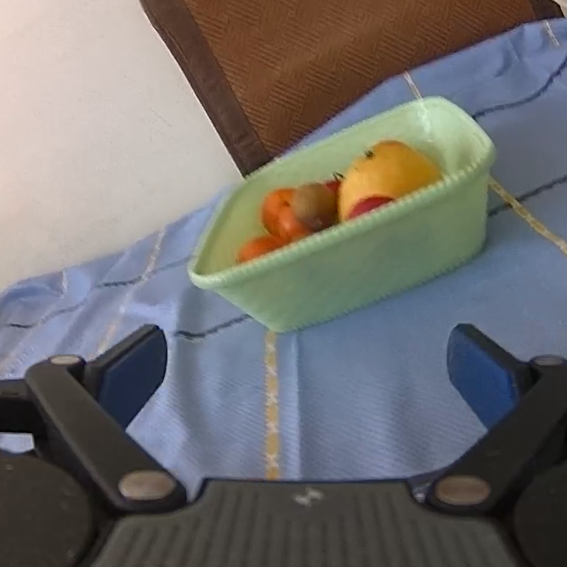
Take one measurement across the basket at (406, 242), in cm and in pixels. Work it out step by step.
Physical span ≈ 15.7 cm
Opposite edges: (196, 284), (493, 159)
Span in pixels = √((493 − 196)² + (284 − 159)²) = 322 px
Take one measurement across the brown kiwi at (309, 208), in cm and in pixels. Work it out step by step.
Physical span ≈ 2.5 cm
Opposite edges: (295, 215), (335, 197)
Span in pixels = √((335 − 295)² + (215 − 197)²) = 44 px
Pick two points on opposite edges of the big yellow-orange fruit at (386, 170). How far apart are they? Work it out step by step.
Physical span ≈ 5.2 cm
Opposite edges: (338, 193), (423, 154)
Span in pixels = √((423 − 338)² + (193 − 154)²) = 94 px
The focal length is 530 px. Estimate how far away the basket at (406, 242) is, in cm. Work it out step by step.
Distance from the camera = focal length × physical span / span in pixels = 530 × 15.7 / 322 = 25.8 cm
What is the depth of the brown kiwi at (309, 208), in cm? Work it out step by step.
Distance from the camera = focal length × physical span / span in pixels = 530 × 2.5 / 44 = 30.1 cm
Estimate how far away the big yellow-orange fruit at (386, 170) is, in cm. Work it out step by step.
Distance from the camera = focal length × physical span / span in pixels = 530 × 5.2 / 94 = 29.3 cm
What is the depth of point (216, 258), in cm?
31.5
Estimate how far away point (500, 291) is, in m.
0.232
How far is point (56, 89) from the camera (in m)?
0.539
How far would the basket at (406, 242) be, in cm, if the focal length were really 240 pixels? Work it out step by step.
Distance from the camera = focal length × physical span / span in pixels = 240 × 15.7 / 322 = 11.7 cm
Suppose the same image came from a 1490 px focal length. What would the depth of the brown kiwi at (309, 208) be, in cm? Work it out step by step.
Distance from the camera = focal length × physical span / span in pixels = 1490 × 2.5 / 44 = 84.7 cm
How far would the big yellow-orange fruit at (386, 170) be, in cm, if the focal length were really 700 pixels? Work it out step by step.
Distance from the camera = focal length × physical span / span in pixels = 700 × 5.2 / 94 = 38.7 cm
